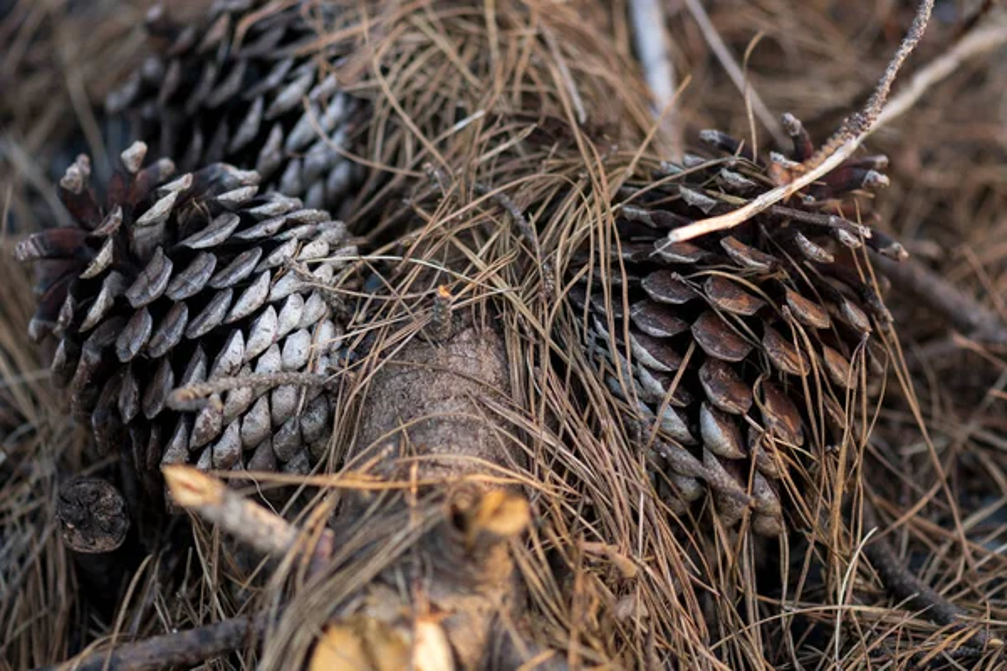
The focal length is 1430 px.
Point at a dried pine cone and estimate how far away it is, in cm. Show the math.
Location: (739, 327)
Opposite edges: (725, 522), (789, 119)
Size in the image = √((789 - 725)² + (522 - 119)²) = 408 px
Real size ≈ 9.4 cm
Depth = focal length · real size / size in the image = 1430 · 9.4 / 408 = 32.9 cm
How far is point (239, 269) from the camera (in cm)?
32.8
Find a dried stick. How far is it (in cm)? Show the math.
Location: (239, 515)
Opposite edges: (163, 472), (323, 559)
Size in the image = √((323 - 163)² + (559 - 472)²) = 182 px
Real size ≈ 3.5 cm
Depth = focal length · real size / size in the image = 1430 · 3.5 / 182 = 27.5 cm
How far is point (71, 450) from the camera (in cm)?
37.9
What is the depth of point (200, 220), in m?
0.344
